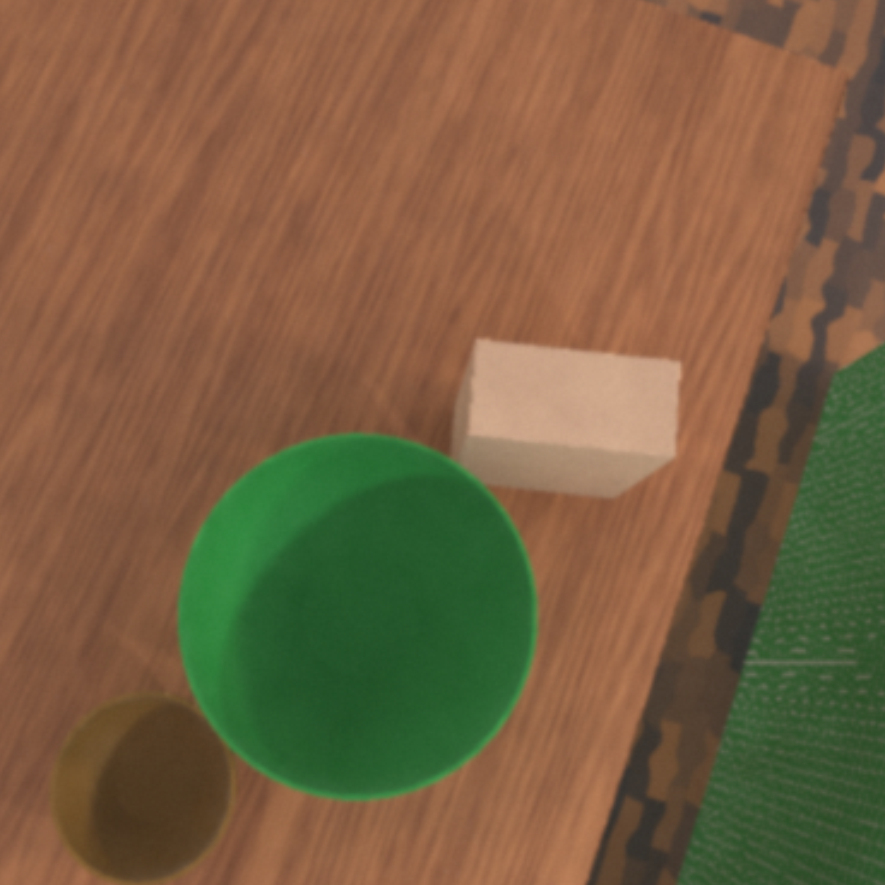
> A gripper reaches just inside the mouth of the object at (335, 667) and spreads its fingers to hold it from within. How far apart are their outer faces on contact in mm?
237 mm
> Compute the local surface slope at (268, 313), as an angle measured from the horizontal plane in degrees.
0°
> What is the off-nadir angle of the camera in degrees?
12°
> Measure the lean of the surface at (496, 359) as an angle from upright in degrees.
90°
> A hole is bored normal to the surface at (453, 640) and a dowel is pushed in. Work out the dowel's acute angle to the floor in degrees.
50°
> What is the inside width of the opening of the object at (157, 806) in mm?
124 mm
